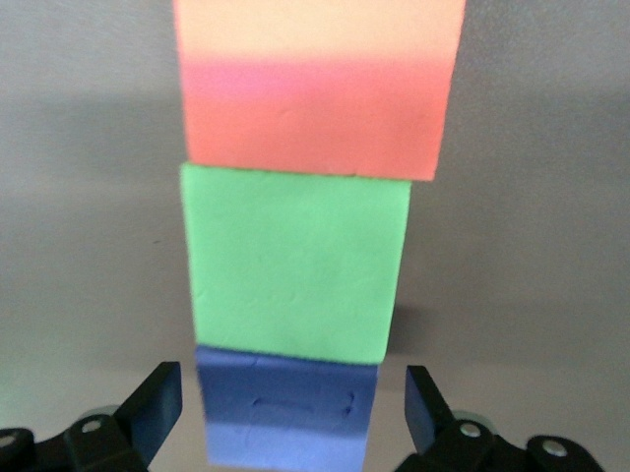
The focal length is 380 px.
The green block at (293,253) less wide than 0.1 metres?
Yes
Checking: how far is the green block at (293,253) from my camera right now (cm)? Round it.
10 centimetres
